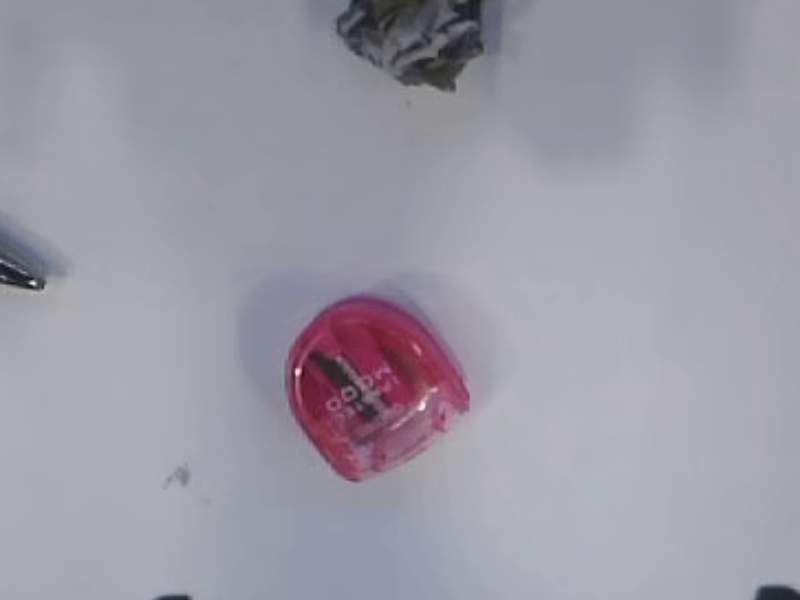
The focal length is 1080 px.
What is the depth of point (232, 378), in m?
0.269
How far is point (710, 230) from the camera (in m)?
0.253
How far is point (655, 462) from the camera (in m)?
0.269
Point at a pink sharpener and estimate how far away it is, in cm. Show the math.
Position in the image: (377, 391)
Endpoints: (318, 318), (422, 452)
Apparent size = √((422 − 318)² + (452 − 318)²) = 170 px
Physical size ≈ 4.0 cm
Distance = focal length × physical size ÷ apparent size = 1080 × 4.0 ÷ 170 = 25.4 cm
